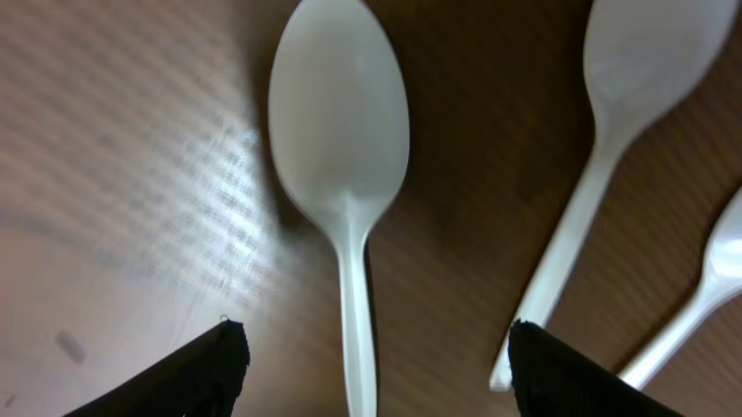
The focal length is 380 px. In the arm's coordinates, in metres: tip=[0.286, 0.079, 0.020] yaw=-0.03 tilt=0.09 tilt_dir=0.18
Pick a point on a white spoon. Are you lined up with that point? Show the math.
White spoon: at (339, 121)
Where the gripper would land: (362, 269)
Gap right in the image ≈ -0.006 m
Gap up in the image ≈ 0.049 m
Image right, in the arm's axes = (cos(yaw), sin(yaw)) = (cos(-0.03), sin(-0.03)) = (1.000, -0.030)
Image up, in the arm's axes = (-sin(yaw), cos(yaw)) = (0.030, 1.000)
Move = gap right × image right + gap up × image up = -0.006 × (1.000, -0.030) + 0.049 × (0.030, 1.000) = (-0.005, 0.049) m
Target = tip + move = (0.286, 0.079) + (-0.005, 0.049) = (0.281, 0.128) m
Length of the move = √((-0.005)² + 0.049²) = 0.049 m
Lined up (within 0.02 m)? 0.049 ≥ 0.02, so no
